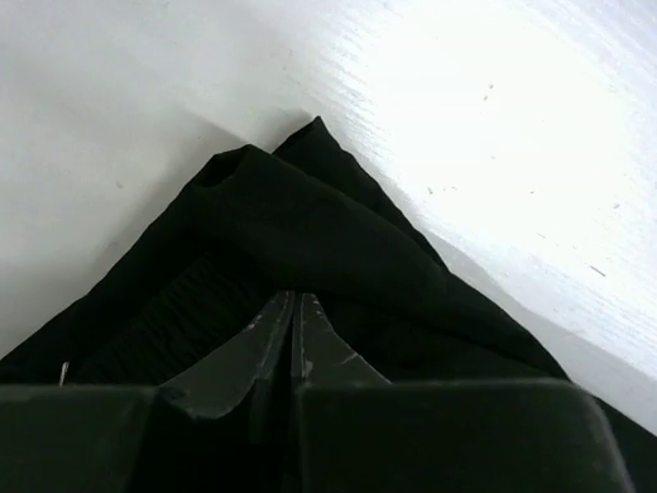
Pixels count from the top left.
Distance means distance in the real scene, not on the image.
* **the spot at pixel (321, 6) to the spot at pixel (465, 355) dist:** 13.9cm
* **measured depth of the spot at pixel (38, 36):** 16.7cm
* **closest to lens, the spot at pixel (210, 368) or the spot at pixel (321, 6):** The spot at pixel (210, 368)
* **depth of the spot at pixel (465, 355):** 18.9cm
* **measured distance the spot at pixel (465, 135) to the spot at pixel (536, 223):** 5.1cm
* **the spot at pixel (38, 36) distance from the spot at pixel (367, 138):** 12.1cm
